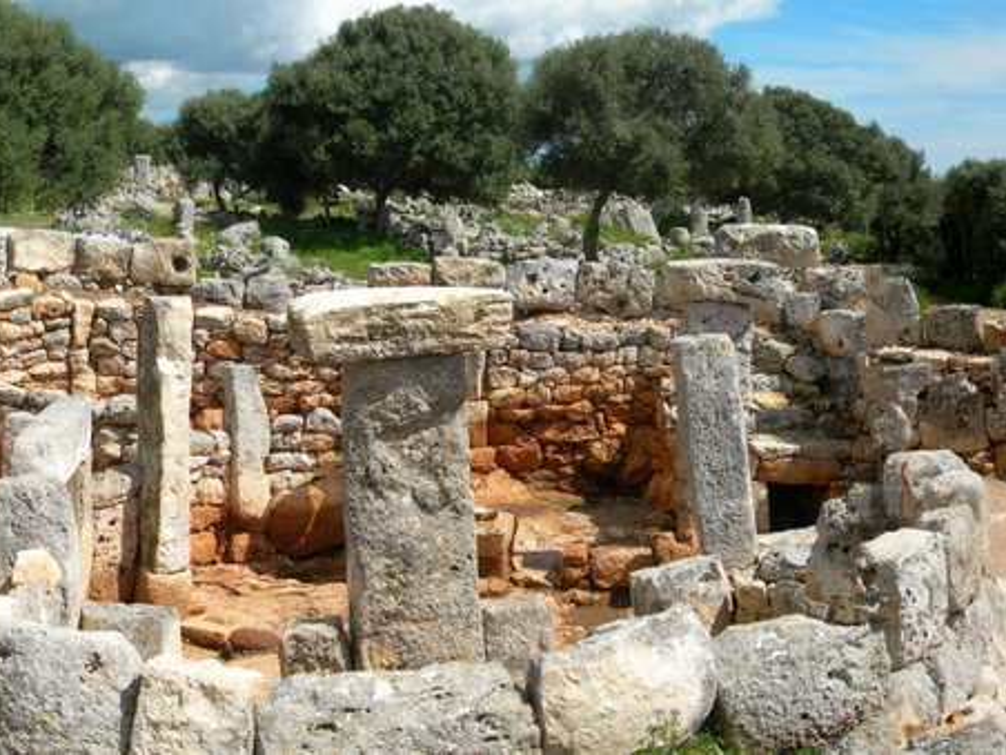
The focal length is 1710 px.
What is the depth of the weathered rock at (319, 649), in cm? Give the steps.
Endpoints: (279, 648), (348, 648)
Physical size ~ 35.1 cm
Size in the image = 348 - 279 = 69 px
Depth = focal length * physical size / size in the image = 1710 * 35.1 / 69 = 869.9 cm
